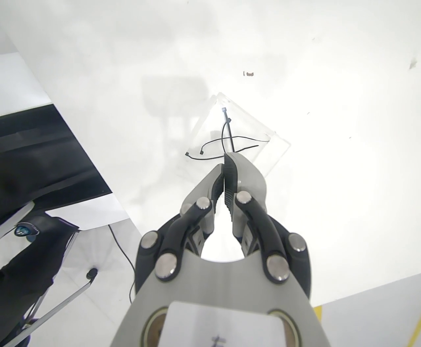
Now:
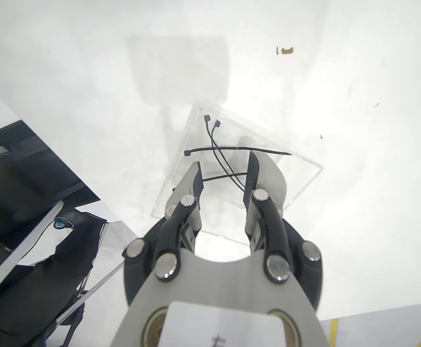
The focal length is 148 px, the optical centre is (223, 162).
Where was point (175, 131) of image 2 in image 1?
[171, 121]
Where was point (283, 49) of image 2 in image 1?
[247, 73]
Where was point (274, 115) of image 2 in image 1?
[243, 114]
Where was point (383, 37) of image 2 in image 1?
[307, 72]
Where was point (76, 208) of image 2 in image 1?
[47, 212]
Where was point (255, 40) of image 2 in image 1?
[230, 65]
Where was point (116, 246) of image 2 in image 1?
[81, 266]
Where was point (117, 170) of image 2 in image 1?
[119, 149]
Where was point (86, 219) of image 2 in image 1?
[56, 226]
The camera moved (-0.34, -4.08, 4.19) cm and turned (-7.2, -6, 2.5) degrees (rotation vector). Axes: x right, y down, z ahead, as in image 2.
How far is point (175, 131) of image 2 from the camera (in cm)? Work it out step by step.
Match in image 1: (171, 121)
Lens distortion: small
Without the rotation = (171, 121) rotated by (7.2, 6, -2.5) degrees = (184, 104)
Shift in y = 104 − 131 = -27 px
Pixels from centre = 104 − 162 = -58 px
Depth = (focal length × move down − pixels from centre × move ahead) / shift = (148 × (-4.08) − (-58) × 4.19) / (-27) = (-603.84 − (-243.02)) / (-27) = -360.82 / (-27) = 13.4 cm
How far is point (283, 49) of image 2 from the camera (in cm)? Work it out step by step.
Match in image 1: (247, 73)
Lens distortion: small
Without the rotation = (247, 73) rotated by (7.2, 6, -2.5) degrees = (261, 41)
Shift in x = 261 − 283 = -22 px
Pixels from centre = 261 − 223 = 38 px
Depth = (focal length × move right − pixels from centre × move ahead) / shift = (148 × (-0.34) − 38 × 4.19) / (-22) = (-50.32 − 159.22) / (-22) = -209.54 / (-22) = 9.5 cm
